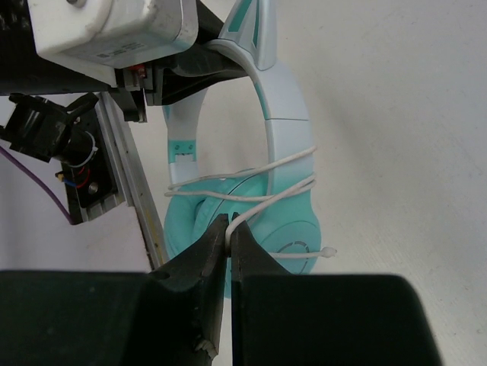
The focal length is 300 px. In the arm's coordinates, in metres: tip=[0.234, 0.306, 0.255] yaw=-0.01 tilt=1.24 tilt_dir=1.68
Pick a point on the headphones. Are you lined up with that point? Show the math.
Headphones: pixel (286, 228)
Where the gripper would land if it went straight down: (299, 261)
Error right in the image ~ 0.021 m (measured in the arm's xy plane; from this camera angle, the point appears left of the landing spot)
Error up in the image ~ 0.001 m
Image right, in the arm's axes = (cos(yaw), sin(yaw)) = (cos(-0.01), sin(-0.01)) = (1.000, -0.010)
Image up, in the arm's axes = (-sin(yaw), cos(yaw)) = (0.010, 1.000)
Move = error right * image right + error up * image up = 0.021 * (1.000, -0.010) + 0.001 * (0.010, 1.000) = (0.021, 0.001) m
Target = tip + move = (0.234, 0.306) + (0.021, 0.001) = (0.255, 0.307) m
Length of the move = sqrt(0.021**2 + 0.001**2) = 0.021 m
Lined up (within 0.02 m)? 0.021 >= 0.02, so no
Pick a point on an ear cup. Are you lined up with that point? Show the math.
Ear cup: pixel (181, 215)
Where the gripper would land if it went straight down: (299, 261)
Error right in the image ~ -0.067 m
Error up in the image ~ 0.022 m
Image right, in the arm's axes = (cos(yaw), sin(yaw)) = (cos(-0.01), sin(-0.01)) = (1.000, -0.010)
Image up, in the arm's axes = (-sin(yaw), cos(yaw)) = (0.010, 1.000)
Move = error right * image right + error up * image up = -0.067 * (1.000, -0.010) + 0.022 * (0.010, 1.000) = (-0.067, 0.023) m
Target = tip + move = (0.234, 0.306) + (-0.067, 0.023) = (0.167, 0.329) m
Length of the move = sqrt((-0.067)**2 + 0.023**2) = 0.071 m
Lined up (within 0.02 m)? 0.071 >= 0.02, so no
